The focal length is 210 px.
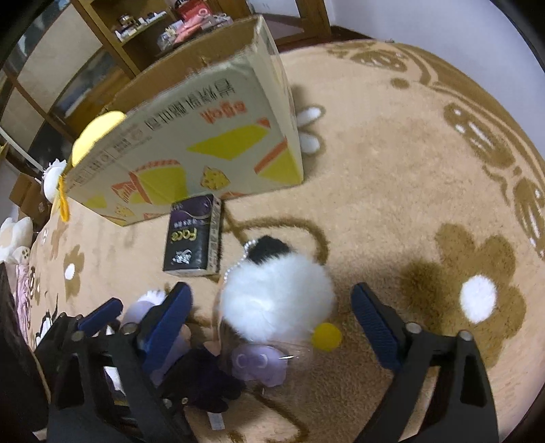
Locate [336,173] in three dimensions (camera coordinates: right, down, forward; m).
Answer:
(0.051, -0.041, 0.155)

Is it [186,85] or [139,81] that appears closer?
[186,85]

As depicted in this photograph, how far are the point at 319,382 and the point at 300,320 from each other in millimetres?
61

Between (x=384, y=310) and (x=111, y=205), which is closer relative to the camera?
(x=384, y=310)

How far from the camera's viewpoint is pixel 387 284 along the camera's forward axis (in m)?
0.12

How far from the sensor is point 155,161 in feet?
0.42

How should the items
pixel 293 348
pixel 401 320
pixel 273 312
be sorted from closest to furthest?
pixel 401 320, pixel 273 312, pixel 293 348

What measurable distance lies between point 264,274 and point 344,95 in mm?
205

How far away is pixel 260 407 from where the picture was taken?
0.354 ft

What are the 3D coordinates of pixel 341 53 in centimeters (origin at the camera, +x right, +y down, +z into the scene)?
(11.1, -27.6, 23.6)

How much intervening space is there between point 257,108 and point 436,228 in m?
0.14

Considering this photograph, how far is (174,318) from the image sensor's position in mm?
84

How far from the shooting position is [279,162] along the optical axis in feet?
0.45

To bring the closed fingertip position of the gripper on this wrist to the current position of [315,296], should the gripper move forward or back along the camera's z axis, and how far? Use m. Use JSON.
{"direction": "back", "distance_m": 0.033}

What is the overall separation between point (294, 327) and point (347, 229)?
7.7cm

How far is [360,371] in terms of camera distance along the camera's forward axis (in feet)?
0.33

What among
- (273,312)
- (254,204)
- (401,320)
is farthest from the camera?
(254,204)

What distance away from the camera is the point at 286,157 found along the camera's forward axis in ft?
0.44

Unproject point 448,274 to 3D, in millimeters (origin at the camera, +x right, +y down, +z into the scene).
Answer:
(119, 32, 102)

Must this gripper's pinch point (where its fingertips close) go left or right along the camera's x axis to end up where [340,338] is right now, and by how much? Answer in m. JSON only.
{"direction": "right", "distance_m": 0.035}

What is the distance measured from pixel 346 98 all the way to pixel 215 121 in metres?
0.16

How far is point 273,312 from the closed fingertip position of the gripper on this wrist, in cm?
3.7

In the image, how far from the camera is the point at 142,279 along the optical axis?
0.18 metres

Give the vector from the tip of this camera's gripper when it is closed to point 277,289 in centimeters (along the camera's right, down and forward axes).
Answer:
(0.2, -0.7, -3.3)

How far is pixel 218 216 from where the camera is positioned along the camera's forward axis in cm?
17.0

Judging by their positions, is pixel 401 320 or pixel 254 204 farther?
pixel 254 204

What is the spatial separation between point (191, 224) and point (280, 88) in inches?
4.66
